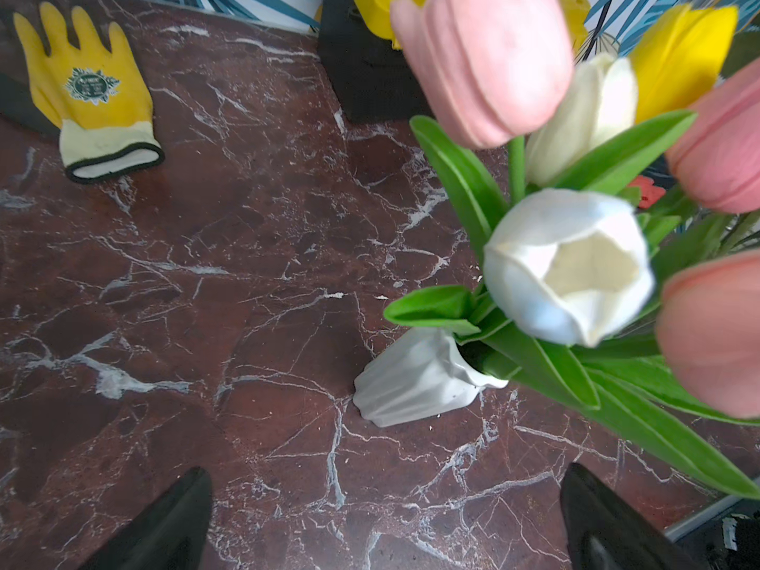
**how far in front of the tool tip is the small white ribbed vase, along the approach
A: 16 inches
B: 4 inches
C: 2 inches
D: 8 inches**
B

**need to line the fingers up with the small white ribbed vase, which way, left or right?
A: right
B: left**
A

